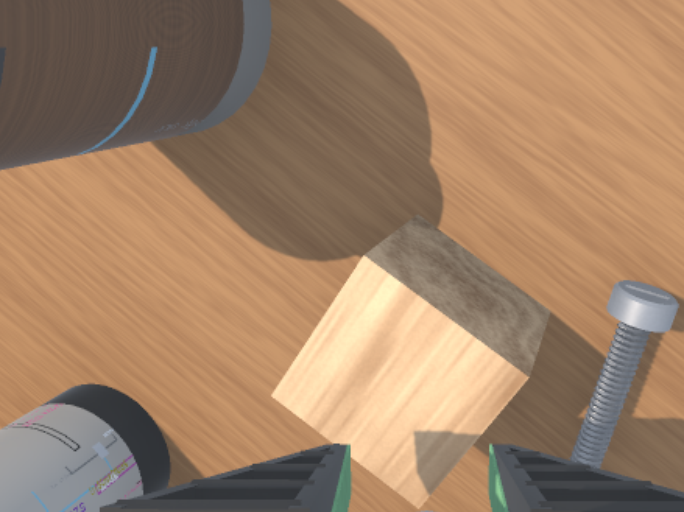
Can you tell me which is farther away, the bolt seen at (x=609, y=394) or the bottle seen at (x=69, y=28)? Use a full sentence.
=> Between the bolt seen at (x=609, y=394) and the bottle seen at (x=69, y=28), the more distant from the lens is the bolt.
depth from camera for the point at (x=56, y=151)
Measure in millimetres. No need to be exact. Use a full sentence.
=> From the look of it, the point at (x=56, y=151) is 152 mm from the camera.
which is deeper the cube seen at (x=415, y=358) or the point at (x=569, y=333)
Use a full sentence.
=> For the cube seen at (x=415, y=358) versus the point at (x=569, y=333), the deeper object is the point at (x=569, y=333).
Work out how far the cube seen at (x=415, y=358) is from the bottle seen at (x=69, y=28). Measure in millimetres. No need to be exact. Use a full sentence.
=> Taking depth into account, the cube seen at (x=415, y=358) and the bottle seen at (x=69, y=28) are 90 mm apart.
What is the depth value of the point at (x=633, y=467) in millimetres? No need to be exact. Use a full sentence.
=> The camera is separated from the point at (x=633, y=467) by 192 mm.
Which is farther away in this picture, the point at (x=271, y=375) or the point at (x=585, y=364)? Use a full sentence.
=> Of the point at (x=271, y=375) and the point at (x=585, y=364), the camera is farther from the point at (x=271, y=375).
At what distance from the camera does the point at (x=289, y=120) appear in millimetres? No need to be exact. Use a full sentence.
=> The z-distance from the camera to the point at (x=289, y=120) is 202 mm.
Can you tell how far the point at (x=158, y=179) is from the camera in millimetres? No need to be exact. Use a full sentence.
=> The estimated depth of the point at (x=158, y=179) from the camera is 221 mm.
